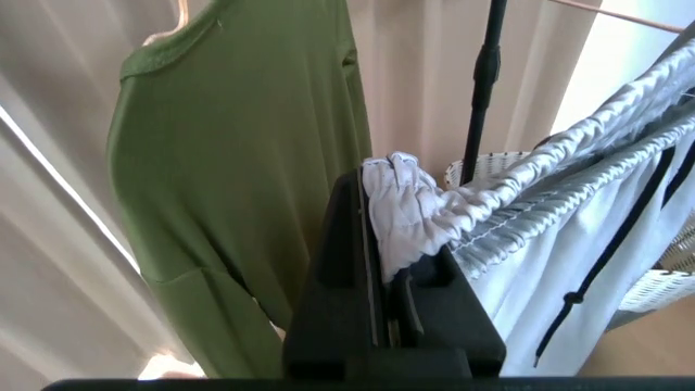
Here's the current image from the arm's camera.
Operator: At what distance from the camera does the point at (42, 269) appear in inches? Round it. Reply in plain English.
Robot: Somewhere near 27 inches.
Operator: At what distance from the camera does the point at (100, 244) appear in inches? Round it. Reply in plain English.
Robot: Somewhere near 28 inches.
Operator: At what distance from the camera does the point at (104, 277) appear in inches? Round it. Reply in plain English.
Robot: Somewhere near 30 inches.
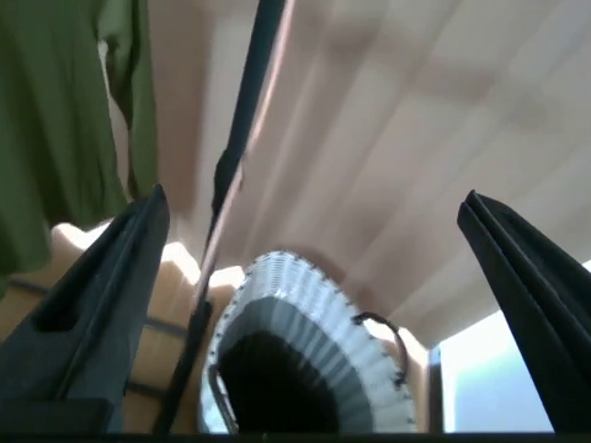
Operator: At what distance from the camera does the point at (179, 321) appear in inches? Round it. Reply in plain English.
Robot: Somewhere near 40 inches.
Operator: At what distance from the camera does the point at (303, 357) appear in inches? Round it. Reply in plain English.
Robot: Somewhere near 37 inches.
Operator: At what distance from the camera does the point at (217, 300) appear in inches? Round it. Reply in plain English.
Robot: Somewhere near 42 inches.
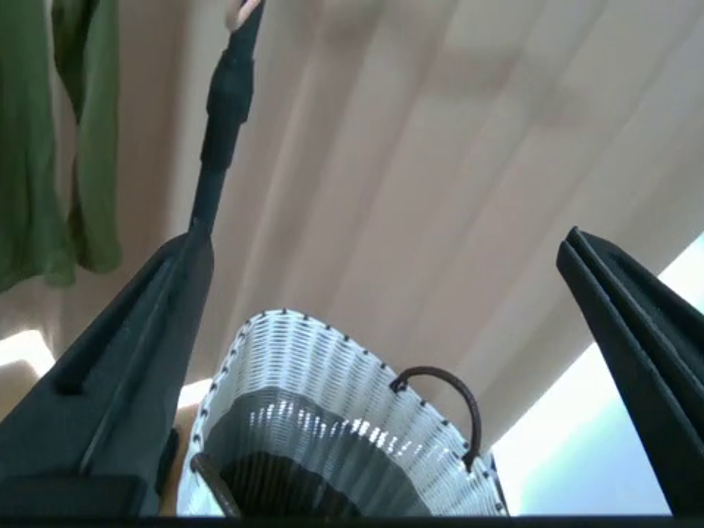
Operator: At what distance from the camera does the point at (169, 223) appear in inches? Round it. Reply in plain English.
Robot: Somewhere near 31 inches.
Operator: At what distance from the camera does the point at (563, 178) appear in inches? Round it. Reply in plain English.
Robot: Somewhere near 28 inches.
Operator: At what distance from the camera does the point at (525, 286) appear in inches? Round it. Reply in plain English.
Robot: Somewhere near 32 inches.
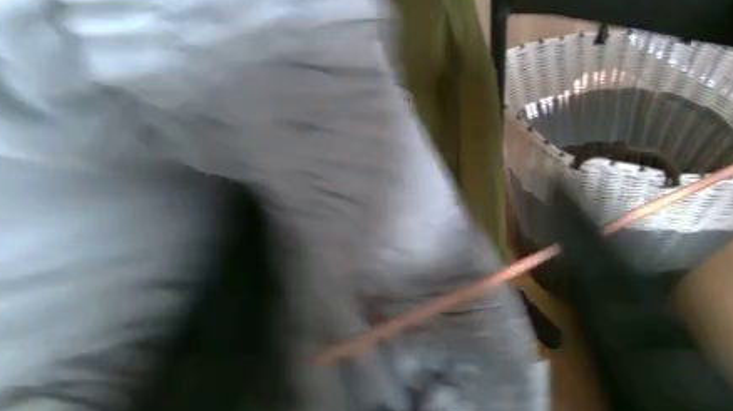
Operator: At what distance from the camera does the point at (668, 127) appear in inches? Round it. Reply in plain English.
Robot: Somewhere near 40 inches.
Operator: At what distance from the camera does the point at (606, 92) appear in inches? Round it. Reply in plain English.
Robot: Somewhere near 40 inches.
Operator: At what distance from the camera does the point at (636, 92) appear in inches? Round it. Reply in plain English.
Robot: Somewhere near 40 inches.
